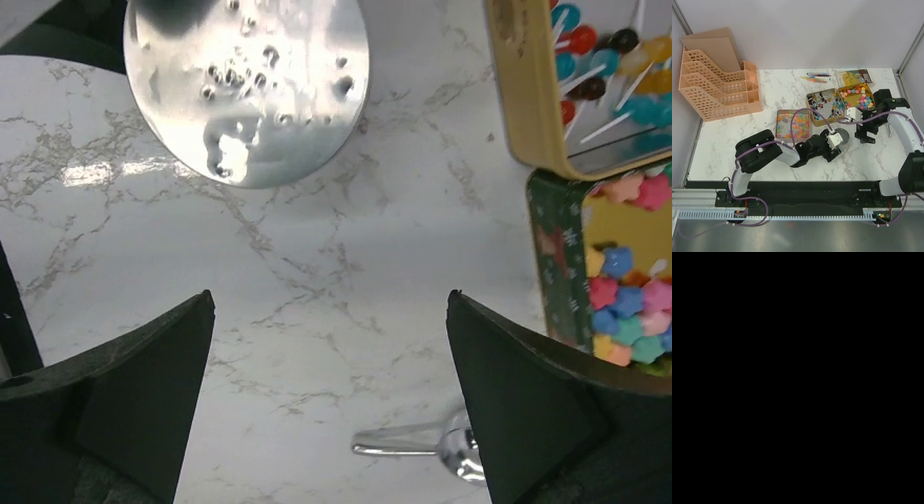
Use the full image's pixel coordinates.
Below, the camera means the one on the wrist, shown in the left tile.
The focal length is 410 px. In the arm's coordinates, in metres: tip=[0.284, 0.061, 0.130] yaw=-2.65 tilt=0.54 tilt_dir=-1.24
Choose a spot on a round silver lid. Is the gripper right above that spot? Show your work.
Round silver lid: at (247, 88)
Going straight down, the gripper lands at: (311, 222)
Error right in the picture ≈ -0.026 m
Error up in the picture ≈ 0.076 m
Picture right, in the arm's axes = (cos(yaw), sin(yaw)) = (cos(-2.65), sin(-2.65)) = (-0.882, -0.472)
Picture up, in the arm's axes = (-sin(yaw), cos(yaw)) = (0.472, -0.882)
Move = error right * picture right + error up * picture up = -0.026 * (-0.882, -0.472) + 0.076 * (0.472, -0.882) = (0.059, -0.055) m
New position = tip + move = (0.284, 0.061) + (0.059, -0.055) = (0.343, 0.006) m
Distance to move = sqrt(0.059^2 + (-0.055)^2) = 0.081 m
Lined up (within 0.02 m)? 0.081 >= 0.02, so no
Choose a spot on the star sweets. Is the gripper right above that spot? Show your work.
Star sweets: at (629, 299)
Going straight down, the gripper lands at: (311, 222)
Error right in the picture ≈ 0.216 m
Error up in the picture ≈ -0.054 m
Picture right, in the arm's axes = (cos(yaw), sin(yaw)) = (cos(-2.65), sin(-2.65)) = (-0.882, -0.472)
Picture up, in the arm's axes = (-sin(yaw), cos(yaw)) = (0.472, -0.882)
Move = error right * picture right + error up * picture up = 0.216 * (-0.882, -0.472) + (-0.054) * (0.472, -0.882) = (-0.216, -0.054) m
New position = tip + move = (0.284, 0.061) + (-0.216, -0.054) = (0.068, 0.007) m
Distance to move = sqrt((-0.216)^2 + (-0.054)^2) = 0.223 m
Lined up (within 0.02 m)? 0.223 >= 0.02, so no
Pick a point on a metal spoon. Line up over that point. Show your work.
Metal spoon: at (420, 450)
Going straight down, the gripper lands at: (311, 222)
Error right in the picture ≈ 0.086 m
Error up in the picture ≈ -0.198 m
Picture right, in the arm's axes = (cos(yaw), sin(yaw)) = (cos(-2.65), sin(-2.65)) = (-0.882, -0.472)
Picture up, in the arm's axes = (-sin(yaw), cos(yaw)) = (0.472, -0.882)
Move = error right * picture right + error up * picture up = 0.086 * (-0.882, -0.472) + (-0.198) * (0.472, -0.882) = (-0.169, 0.134) m
New position = tip + move = (0.284, 0.061) + (-0.169, 0.134) = (0.115, 0.195) m
Distance to move = sqrt((-0.169)^2 + 0.134^2) = 0.216 m
Lined up to begin with (within 0.02 m)? 0.216 >= 0.02, so no
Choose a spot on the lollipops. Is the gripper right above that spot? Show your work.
Lollipops: at (604, 53)
Going straight down, the gripper lands at: (311, 222)
Error right in the picture ≈ 0.167 m
Error up in the picture ≈ 0.099 m
Picture right, in the arm's axes = (cos(yaw), sin(yaw)) = (cos(-2.65), sin(-2.65)) = (-0.882, -0.472)
Picture up, in the arm's axes = (-sin(yaw), cos(yaw)) = (0.472, -0.882)
Move = error right * picture right + error up * picture up = 0.167 * (-0.882, -0.472) + 0.099 * (0.472, -0.882) = (-0.101, -0.166) m
New position = tip + move = (0.284, 0.061) + (-0.101, -0.166) = (0.183, -0.105) m
Distance to move = sqrt((-0.101)^2 + (-0.166)^2) = 0.194 m
Lined up (within 0.02 m)? 0.194 >= 0.02, so no
